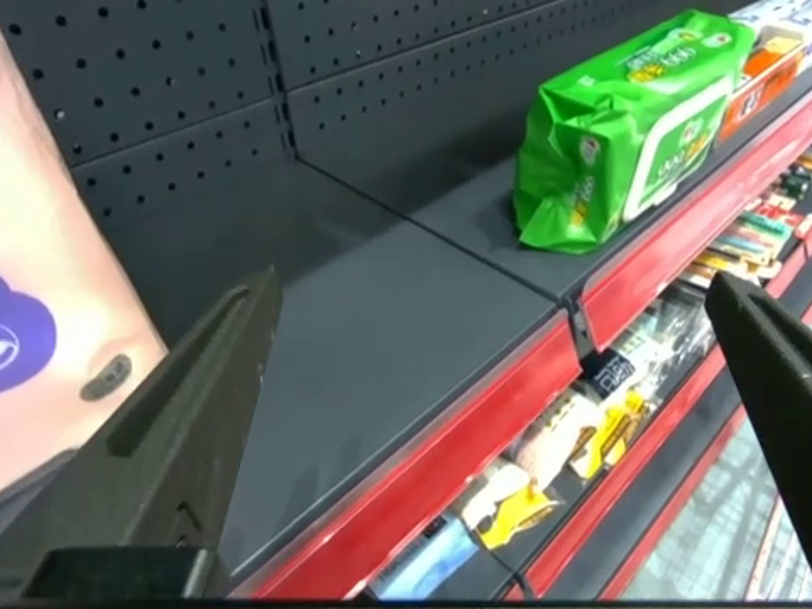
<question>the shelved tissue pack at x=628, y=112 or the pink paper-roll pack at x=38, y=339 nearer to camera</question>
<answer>the pink paper-roll pack</answer>
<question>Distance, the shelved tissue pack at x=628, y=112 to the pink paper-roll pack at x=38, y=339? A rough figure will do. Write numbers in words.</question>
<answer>thirty-one centimetres</answer>
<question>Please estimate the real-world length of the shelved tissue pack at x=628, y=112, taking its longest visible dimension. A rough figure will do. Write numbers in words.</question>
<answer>twenty-one centimetres</answer>
